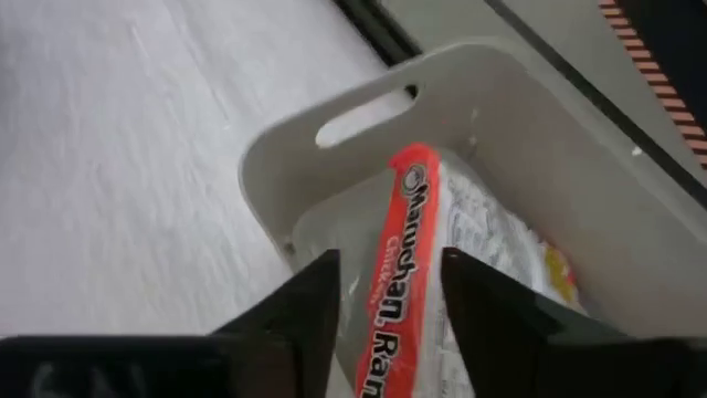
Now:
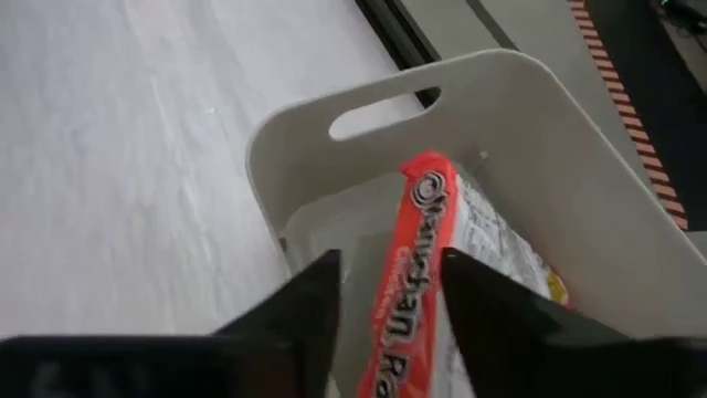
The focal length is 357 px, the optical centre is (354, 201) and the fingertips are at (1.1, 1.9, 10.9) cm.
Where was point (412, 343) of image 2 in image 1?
[402, 323]
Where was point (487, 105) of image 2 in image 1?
[468, 94]
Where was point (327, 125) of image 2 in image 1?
[313, 135]
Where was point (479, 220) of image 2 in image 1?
[466, 204]
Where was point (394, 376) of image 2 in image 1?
[388, 353]
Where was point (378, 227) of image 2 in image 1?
[371, 221]
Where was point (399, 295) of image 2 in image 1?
[390, 281]
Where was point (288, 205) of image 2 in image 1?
[290, 213]
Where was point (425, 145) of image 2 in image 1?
[415, 138]
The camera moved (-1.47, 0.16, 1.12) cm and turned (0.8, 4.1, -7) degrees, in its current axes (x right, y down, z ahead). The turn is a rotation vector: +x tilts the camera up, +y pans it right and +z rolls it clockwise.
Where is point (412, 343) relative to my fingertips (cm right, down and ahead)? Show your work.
In image 1: (402, 323)
Lens distortion: small
Corrected for the turn = (402, 323) rotated by (-0.8, -4.1, 7) degrees = (361, 331)
Parallax in x = 361 - 412 = -51 px
Pixels from centre = 361 - 354 = 7 px
Depth = (focal length * move right - pixels from centre * move ahead) / parallax = (357 * (-1.47) - 7 * 1.12) / (-51) = (-524.79 - 7.84) / (-51) = -532.63 / (-51) = 10.4 cm
Right of the camera = (x - centre x) * depth / focal length = (412 - 354) * 10.4 / 357 = 1.7 cm
Down from the camera = (y - centre y) * depth / focal length = (343 - 201) * 10.4 / 357 = 4.1 cm
From the fingertips = (right, down, depth) - fingertips = (1.7, 4.1, 10.4) - (1.1, 1.9, 10.9) = (0.6, 2.2, -0.5) cm
Between the fingers? no
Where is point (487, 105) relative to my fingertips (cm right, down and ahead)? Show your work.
In image 1: (468, 94)
Lens distortion: small
Corrected for the turn = (468, 94) rotated by (-0.8, -4.1, 7) degrees = (452, 114)
Parallax in x = 452 - 487 = -35 px
Pixels from centre = 452 - 354 = 98 px
Depth = (focal length * move right - pixels from centre * move ahead) / parallax = (357 * (-1.47) - 98 * 1.12) / (-35) = (-524.79 - 109.76) / (-35) = -634.55 / (-35) = 18.1 cm
Right of the camera = (x - centre x) * depth / focal length = (487 - 354) * 18.1 / 357 = 6.7 cm
Down from the camera = (y - centre y) * depth / focal length = (105 - 201) * 18.1 / 357 = -4.9 cm
From the fingertips = (right, down, depth) - fingertips = (6.7, -4.9, 18.1) - (1.1, 1.9, 10.9) = (5.6, -6.8, 7.2) cm
Between the fingers? no
